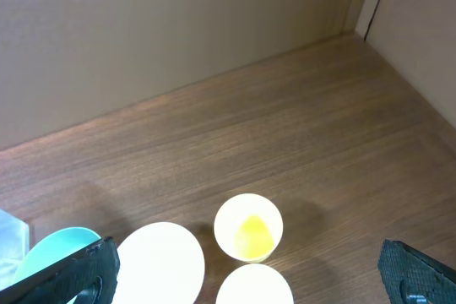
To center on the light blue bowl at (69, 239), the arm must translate left.
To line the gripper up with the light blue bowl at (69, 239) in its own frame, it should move 25 centimeters to the left and 19 centimeters down.
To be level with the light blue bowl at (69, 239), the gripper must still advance 21 centimeters.
